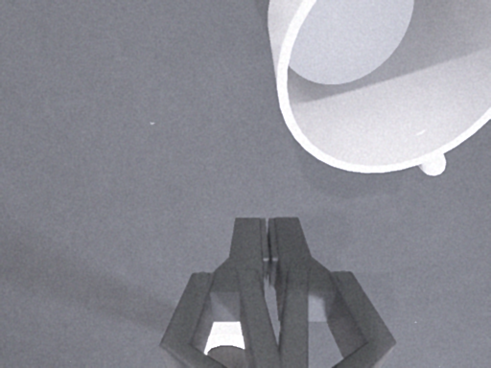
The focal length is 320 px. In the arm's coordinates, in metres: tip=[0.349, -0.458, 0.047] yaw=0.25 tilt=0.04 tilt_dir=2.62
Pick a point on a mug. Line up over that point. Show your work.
Mug: pixel (382, 78)
Going straight down, the gripper lands at: (260, 113)
Offset right in the picture ≈ 0.069 m
Offset up in the picture ≈ 0.032 m
Picture right, in the arm's axes = (cos(yaw), sin(yaw)) = (cos(0.25), sin(0.25)) = (0.969, 0.247)
Picture up, in the arm's axes = (-sin(yaw), cos(yaw)) = (-0.247, 0.969)
Move = offset right * picture right + offset up * picture up = 0.069 * (0.969, 0.247) + 0.032 * (-0.247, 0.969) = (0.059, 0.048) m
Target = tip + move = (0.349, -0.458) + (0.059, 0.048) = (0.408, -0.410) m
Distance to move = sqrt(0.059^2 + 0.048^2) = 0.076 m
Lined up before moving (within 0.02 m)? 0.076 >= 0.02, so no
